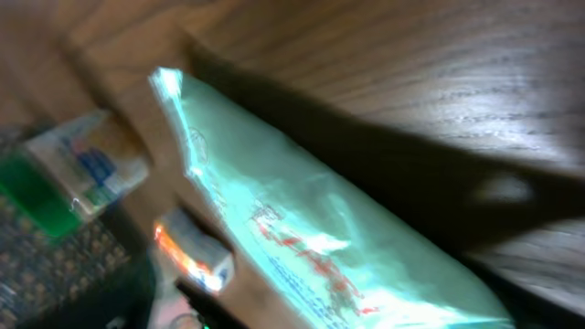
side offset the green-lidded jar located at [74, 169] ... 14.8 centimetres left
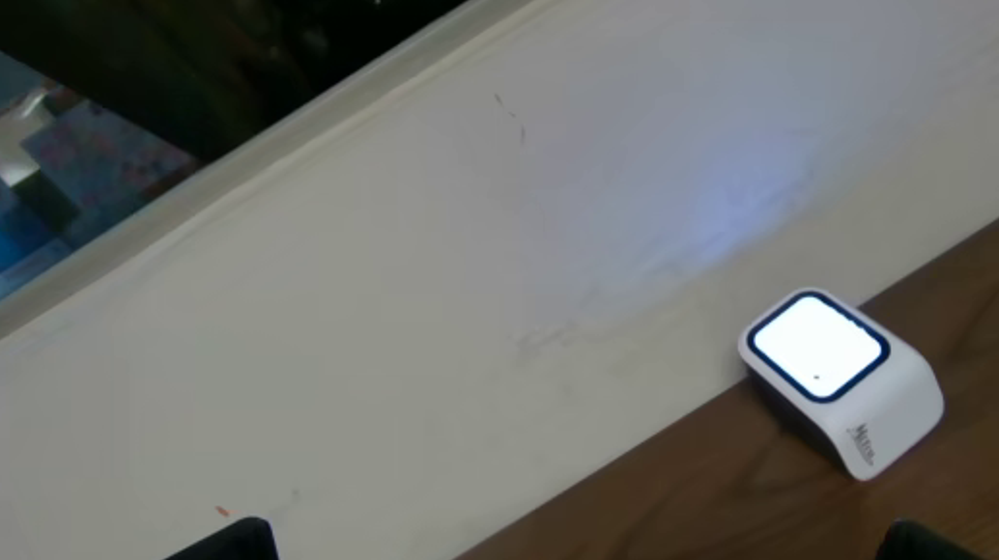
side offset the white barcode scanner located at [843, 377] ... 18.9 centimetres right
